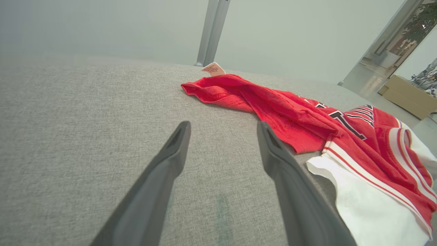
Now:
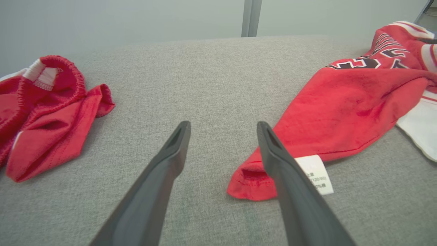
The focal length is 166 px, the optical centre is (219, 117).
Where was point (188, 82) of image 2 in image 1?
[80, 147]
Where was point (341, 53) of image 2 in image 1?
hidden
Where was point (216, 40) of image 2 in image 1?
[157, 68]
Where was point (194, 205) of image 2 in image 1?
out of view
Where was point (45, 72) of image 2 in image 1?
out of view
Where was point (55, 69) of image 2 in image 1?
out of view
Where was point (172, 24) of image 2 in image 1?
[114, 29]
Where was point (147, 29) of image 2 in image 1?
[79, 29]
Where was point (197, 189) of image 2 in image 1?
out of view
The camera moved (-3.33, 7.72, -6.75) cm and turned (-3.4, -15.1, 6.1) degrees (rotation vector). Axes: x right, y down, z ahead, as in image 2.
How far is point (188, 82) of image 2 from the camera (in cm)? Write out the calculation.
In image 1: (80, 147)
Lens distortion: too large to triangulate
Estimated depth ≈ 23.5 cm
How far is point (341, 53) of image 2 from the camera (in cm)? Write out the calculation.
In image 1: hidden, so can't triangulate
Estimated depth ≈ 31.6 cm
